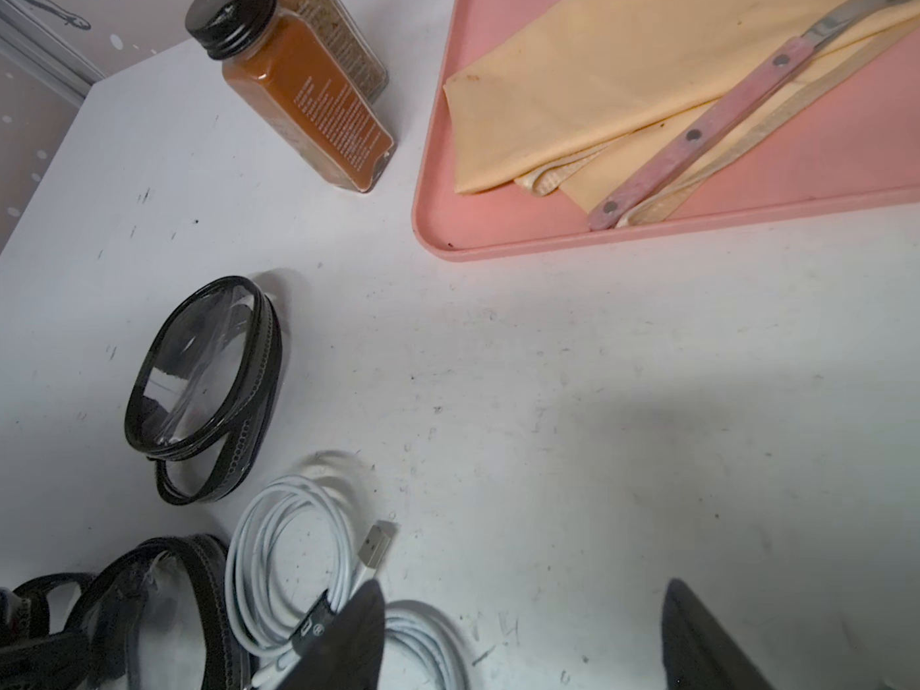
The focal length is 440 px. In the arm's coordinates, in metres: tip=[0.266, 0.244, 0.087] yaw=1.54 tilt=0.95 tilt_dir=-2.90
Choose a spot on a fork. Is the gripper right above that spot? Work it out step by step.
Fork: at (694, 144)
Spot straight below the gripper: (599, 590)
Error right in the picture ≈ 0.057 m
Error up in the picture ≈ 0.164 m
Picture right, in the arm's axes = (cos(yaw), sin(yaw)) = (cos(1.54), sin(1.54)) = (0.031, 1.000)
Picture up, in the arm's axes = (-sin(yaw), cos(yaw)) = (-1.000, 0.031)
Move = error right × picture right + error up × picture up = 0.057 × (0.031, 1.000) + 0.164 × (-1.000, 0.031) = (-0.162, 0.062) m
New position = tip + move = (0.266, 0.244) + (-0.162, 0.062) = (0.104, 0.306) m
Distance to move = √((-0.162)² + 0.062²) = 0.173 m
Lined up (within 0.02 m)? 0.173 ≥ 0.02, so no
